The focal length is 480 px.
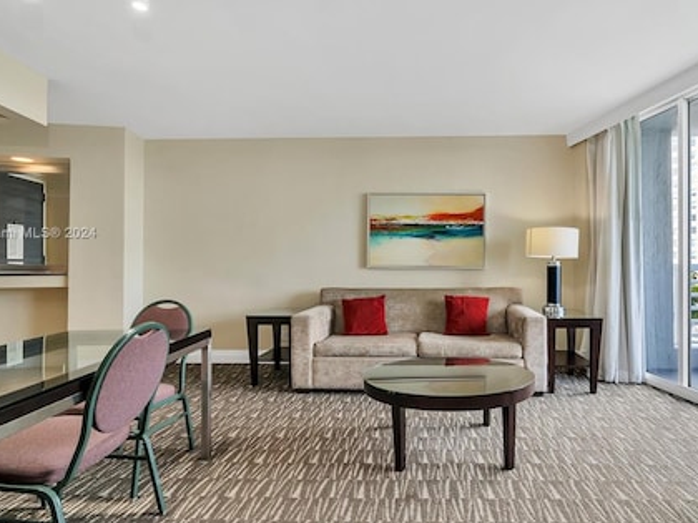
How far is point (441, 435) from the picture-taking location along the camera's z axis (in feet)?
9.71

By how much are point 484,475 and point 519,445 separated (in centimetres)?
48

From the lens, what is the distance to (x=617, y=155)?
3997mm

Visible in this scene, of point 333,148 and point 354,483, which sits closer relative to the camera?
point 354,483

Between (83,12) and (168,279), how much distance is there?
3137mm

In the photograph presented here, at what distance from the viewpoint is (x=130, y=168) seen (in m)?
5.08

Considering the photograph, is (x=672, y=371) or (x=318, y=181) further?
(x=318, y=181)

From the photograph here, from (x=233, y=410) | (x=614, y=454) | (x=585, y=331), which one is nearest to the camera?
(x=614, y=454)

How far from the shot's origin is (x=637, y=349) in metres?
3.93

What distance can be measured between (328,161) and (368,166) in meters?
0.43

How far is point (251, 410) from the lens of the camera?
3.67 m

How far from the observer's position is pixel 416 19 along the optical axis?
2.49 meters

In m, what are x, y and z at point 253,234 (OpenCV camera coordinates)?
(-0.97, -0.30, 5.21)

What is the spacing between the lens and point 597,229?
423cm

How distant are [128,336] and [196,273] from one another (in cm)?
362

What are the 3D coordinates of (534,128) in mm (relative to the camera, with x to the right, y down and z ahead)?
(1855, -1331, 4480)

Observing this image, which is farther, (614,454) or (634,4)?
(614,454)

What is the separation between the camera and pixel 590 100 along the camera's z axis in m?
3.65

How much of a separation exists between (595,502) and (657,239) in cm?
280

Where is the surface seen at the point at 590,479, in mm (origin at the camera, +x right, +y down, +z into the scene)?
(1213, 1086, 2299)

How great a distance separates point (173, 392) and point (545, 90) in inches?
128

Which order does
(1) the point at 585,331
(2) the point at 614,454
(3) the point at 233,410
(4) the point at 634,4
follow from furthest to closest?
(1) the point at 585,331
(3) the point at 233,410
(2) the point at 614,454
(4) the point at 634,4

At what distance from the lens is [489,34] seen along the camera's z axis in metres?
2.61
